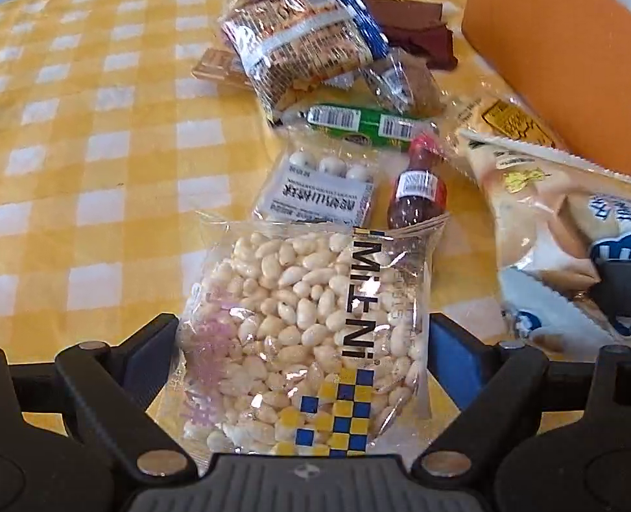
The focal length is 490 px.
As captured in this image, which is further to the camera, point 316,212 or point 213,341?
point 316,212

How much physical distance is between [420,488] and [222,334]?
3.48 inches

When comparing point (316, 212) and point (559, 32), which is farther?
point (559, 32)

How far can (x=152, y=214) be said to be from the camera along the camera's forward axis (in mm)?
263

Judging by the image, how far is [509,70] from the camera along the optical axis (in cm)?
35.5

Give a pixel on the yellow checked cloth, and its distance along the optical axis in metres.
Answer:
(12, 164), 0.281 metres

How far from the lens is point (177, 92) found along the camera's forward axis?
332 mm

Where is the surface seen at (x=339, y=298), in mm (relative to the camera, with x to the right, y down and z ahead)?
(7, 12, 139)

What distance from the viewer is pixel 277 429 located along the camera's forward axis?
0.13m

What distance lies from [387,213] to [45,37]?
1.241 feet

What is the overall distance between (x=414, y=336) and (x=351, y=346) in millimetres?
18

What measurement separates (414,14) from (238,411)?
1.304 feet

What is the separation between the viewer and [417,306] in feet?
0.45

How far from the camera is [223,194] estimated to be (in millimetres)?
274

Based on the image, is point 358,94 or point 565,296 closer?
point 565,296

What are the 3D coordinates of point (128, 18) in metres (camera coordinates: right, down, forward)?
(-0.181, -0.226, 0.402)

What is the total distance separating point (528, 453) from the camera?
62 mm

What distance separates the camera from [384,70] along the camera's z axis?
299 millimetres
